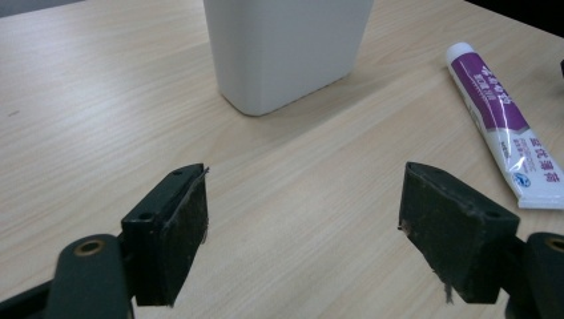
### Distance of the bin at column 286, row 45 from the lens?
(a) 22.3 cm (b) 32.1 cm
(a) 22.3 cm

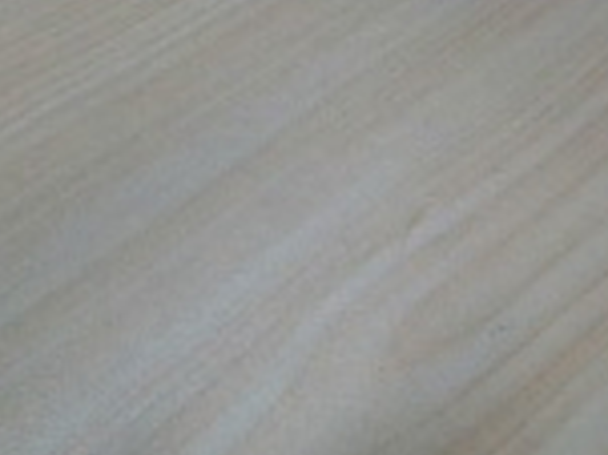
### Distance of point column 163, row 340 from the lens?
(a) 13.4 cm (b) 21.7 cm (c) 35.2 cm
(a) 13.4 cm

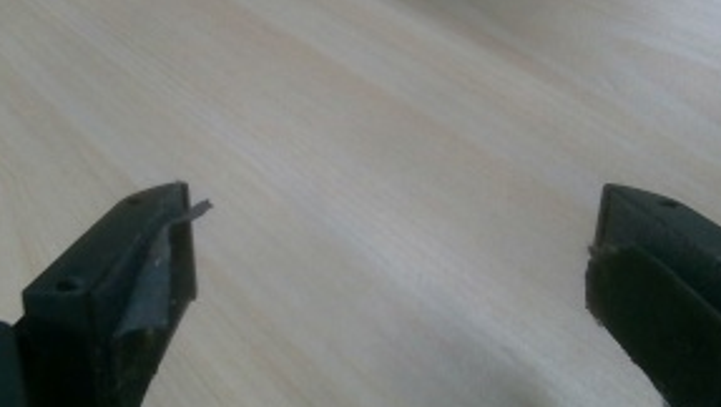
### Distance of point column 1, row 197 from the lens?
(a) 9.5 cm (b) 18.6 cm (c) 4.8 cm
(b) 18.6 cm

